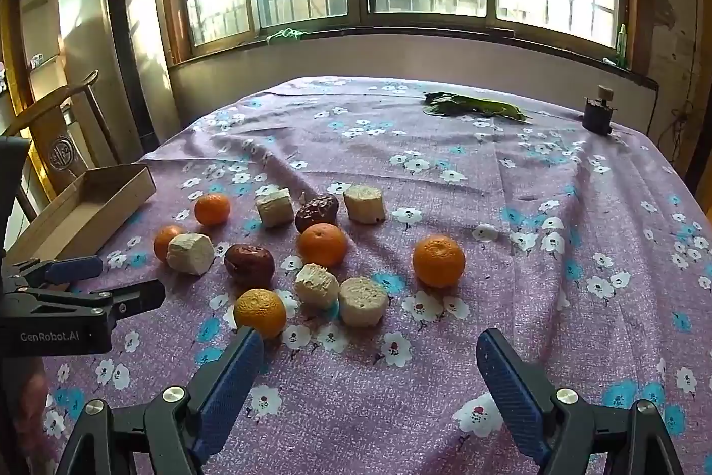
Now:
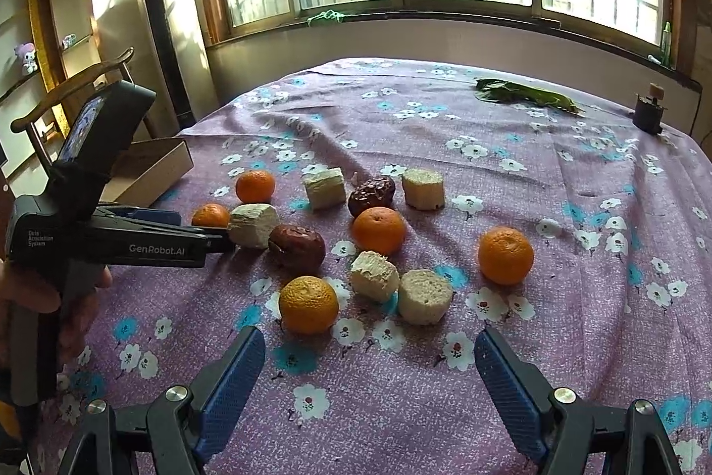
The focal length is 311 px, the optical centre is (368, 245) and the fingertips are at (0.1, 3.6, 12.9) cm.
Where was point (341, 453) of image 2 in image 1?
[294, 444]
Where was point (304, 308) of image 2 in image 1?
[254, 317]
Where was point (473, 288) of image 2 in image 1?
[409, 292]
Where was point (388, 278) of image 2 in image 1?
[327, 287]
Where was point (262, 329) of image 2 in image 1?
[221, 339]
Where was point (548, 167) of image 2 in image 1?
[489, 175]
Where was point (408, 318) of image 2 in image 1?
[348, 321]
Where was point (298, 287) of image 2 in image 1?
[248, 298]
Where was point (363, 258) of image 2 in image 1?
[305, 270]
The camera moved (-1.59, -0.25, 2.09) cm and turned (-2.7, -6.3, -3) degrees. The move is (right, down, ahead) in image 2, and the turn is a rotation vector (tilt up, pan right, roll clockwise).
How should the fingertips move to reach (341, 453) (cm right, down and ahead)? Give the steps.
In image 1: (294, 444)
Lens distortion: large, but it mostly cancels out here
Corrected for the turn = (294, 444) rotated by (2.7, 6.3, 3) degrees = (322, 417)
Disparity in y = 417 - 453 = -36 px
Pixels from centre = 417 - 245 = 172 px
Depth = (focal length * move down - pixels from centre * move ahead) / disparity = (311 * (-0.25) - 172 * 2.09) / (-36) = (-77.75 - 359.48) / (-36) = -437.23 / (-36) = 12.1 cm
Right of the camera ~ -1.3 cm
Down from the camera ~ 9.7 cm
From the fingertips = (right, down, depth) - fingertips = (-1.3, 9.7, 12.1) - (0.1, 3.6, 12.9) = (-1.4, 6.1, -0.8) cm
Between the fingers? no
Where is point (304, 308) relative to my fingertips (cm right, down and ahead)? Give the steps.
In image 1: (254, 317)
Lens distortion: too large to triangulate
Depth ~ 15.7 cm
Right of the camera = (x - centre x) * depth / focal length = (304 - 368) * 15.7 / 311 = -3.2 cm
Down from the camera = (y - centre y) * depth / focal length = (308 - 245) * 15.7 / 311 = 3.2 cm
From the fingertips = (right, down, depth) - fingertips = (-3.2, 3.2, 15.7) - (0.1, 3.6, 12.9) = (-3.3, -0.4, 2.8) cm
Between the fingers? no
